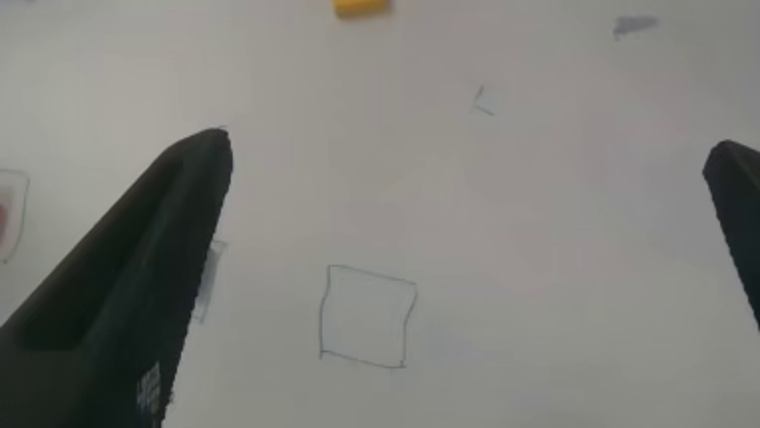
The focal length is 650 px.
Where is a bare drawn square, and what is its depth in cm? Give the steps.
Position in the image: (371, 299)
Edges: (320, 308), (406, 324)
Span in the image = √((406 - 320)² + (324 - 308)²) = 87 px
Physical span ≈ 4.8 cm
Distance from the camera = focal length · physical span / span in the image = 650 · 4.8 / 87 = 35.9 cm
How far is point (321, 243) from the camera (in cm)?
35.9
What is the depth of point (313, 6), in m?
0.384
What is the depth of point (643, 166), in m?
0.373
